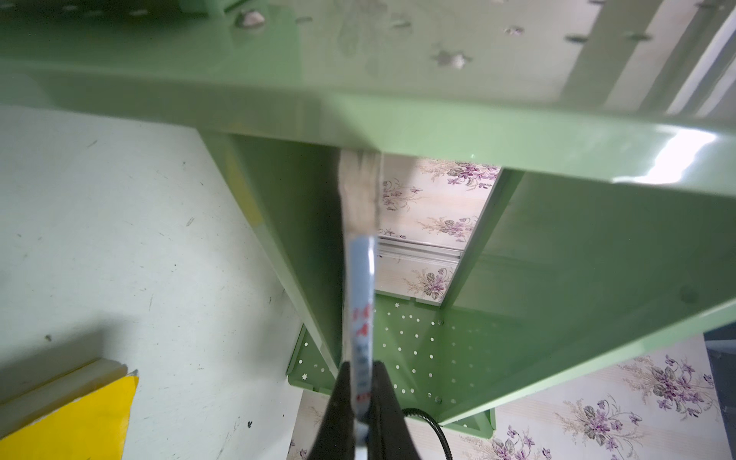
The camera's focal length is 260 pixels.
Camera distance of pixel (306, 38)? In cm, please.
Maybe 6.6 centimetres.

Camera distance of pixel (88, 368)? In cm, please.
Maybe 14.9 centimetres.

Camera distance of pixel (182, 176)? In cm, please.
Maybe 19.9 centimetres.

